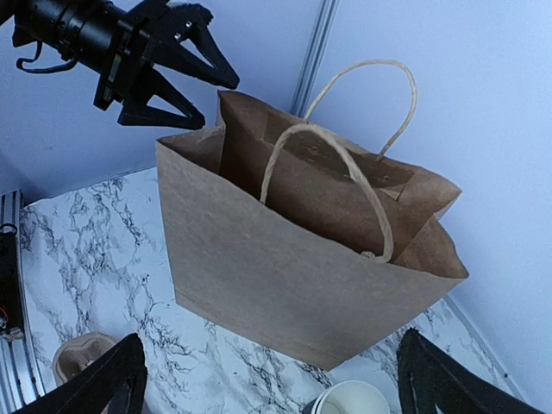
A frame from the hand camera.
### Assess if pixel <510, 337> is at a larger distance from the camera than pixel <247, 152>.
yes

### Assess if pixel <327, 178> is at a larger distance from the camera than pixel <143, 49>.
yes

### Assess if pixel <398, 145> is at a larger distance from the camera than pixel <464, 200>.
yes

